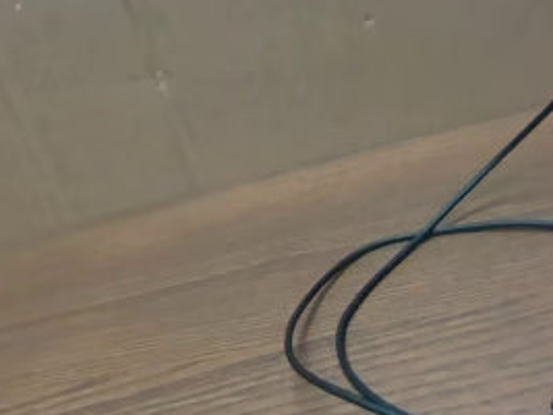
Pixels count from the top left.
(1) Looking at this photo, would you say point column 268, row 355 is nearer to the camera than point column 444, row 42? Answer yes or no.
Solution: yes
(2) For this image, determine the depth of point column 230, row 48. Reply in plain English.
Solution: Roughly 59.8 cm.
(3) Is point column 377, row 368 further back in the scene than point column 415, row 50? Answer yes or no.
Solution: no
(4) I'd like the distance from the camera to point column 158, row 84. Reply in plain English.
Solution: 61.6 cm, roughly.
(5) Tell me if point column 415, row 196 is nearer to the camera than 70 cm. Answer yes or no.
Solution: yes
